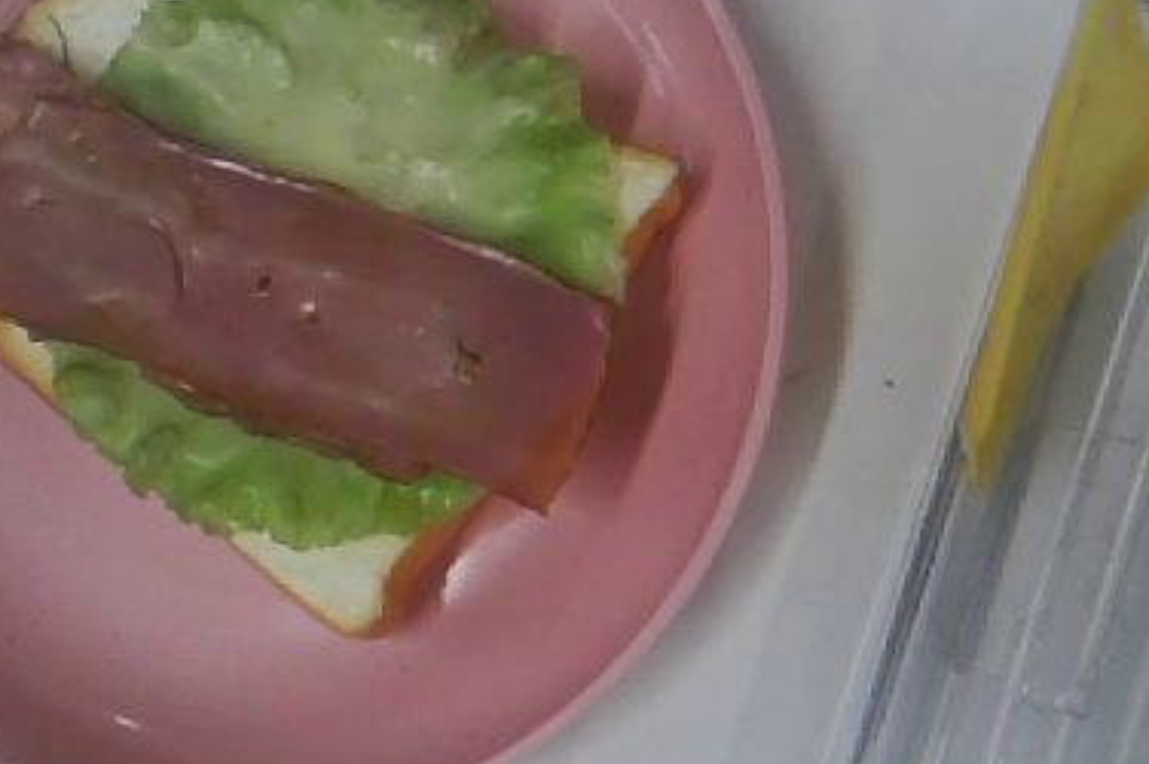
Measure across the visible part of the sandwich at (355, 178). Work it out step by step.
Actual size ≈ 11.1 cm
Edges: (99, 447), (500, 27)
Size in the image = √((500 - 99)² + (447 - 27)²) = 581 px
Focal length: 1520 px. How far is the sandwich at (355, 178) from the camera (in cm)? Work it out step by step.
Distance from the camera = focal length · actual size / size in the image = 1520 · 11.1 / 581 = 29.0 cm
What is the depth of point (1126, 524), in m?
0.290
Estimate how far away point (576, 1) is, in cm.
30.3
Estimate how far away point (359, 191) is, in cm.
29.1
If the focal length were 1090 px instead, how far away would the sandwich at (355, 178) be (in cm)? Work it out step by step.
Distance from the camera = focal length · actual size / size in the image = 1090 · 11.1 / 581 = 20.8 cm
